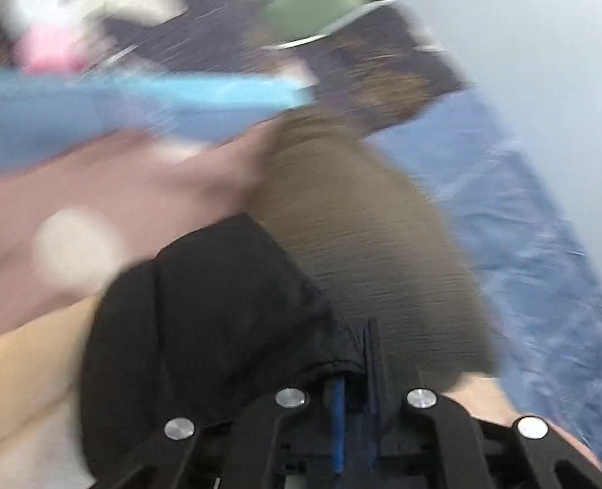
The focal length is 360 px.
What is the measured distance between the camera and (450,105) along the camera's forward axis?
3.205ft

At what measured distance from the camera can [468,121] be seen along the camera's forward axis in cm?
97.4

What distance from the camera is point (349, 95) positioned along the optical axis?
996 mm

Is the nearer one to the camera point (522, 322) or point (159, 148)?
point (159, 148)

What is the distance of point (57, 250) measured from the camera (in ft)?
0.667

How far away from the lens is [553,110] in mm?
992

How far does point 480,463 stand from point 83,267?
0.813ft

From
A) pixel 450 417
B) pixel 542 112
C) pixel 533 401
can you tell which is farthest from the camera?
pixel 542 112

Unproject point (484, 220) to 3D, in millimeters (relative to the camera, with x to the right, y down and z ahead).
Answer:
(534, -71, 953)

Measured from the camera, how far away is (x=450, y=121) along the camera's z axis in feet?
3.182

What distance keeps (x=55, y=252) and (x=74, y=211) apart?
38mm

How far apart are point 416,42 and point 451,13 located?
0.284m

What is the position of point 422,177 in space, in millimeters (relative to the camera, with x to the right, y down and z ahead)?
(331, -186, 935)

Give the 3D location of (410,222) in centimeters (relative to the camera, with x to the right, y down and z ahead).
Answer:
(9.3, -1.9, 29.8)

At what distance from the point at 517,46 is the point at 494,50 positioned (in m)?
0.097

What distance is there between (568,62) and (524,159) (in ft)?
1.570

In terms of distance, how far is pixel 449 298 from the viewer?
0.874 feet

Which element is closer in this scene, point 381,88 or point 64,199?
point 64,199

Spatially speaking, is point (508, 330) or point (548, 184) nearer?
point (508, 330)

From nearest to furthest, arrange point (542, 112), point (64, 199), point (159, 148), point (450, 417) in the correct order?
point (450, 417) → point (64, 199) → point (159, 148) → point (542, 112)

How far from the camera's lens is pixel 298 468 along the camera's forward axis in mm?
68

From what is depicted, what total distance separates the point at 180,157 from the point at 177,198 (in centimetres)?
4.9

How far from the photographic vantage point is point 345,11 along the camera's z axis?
3.362 ft
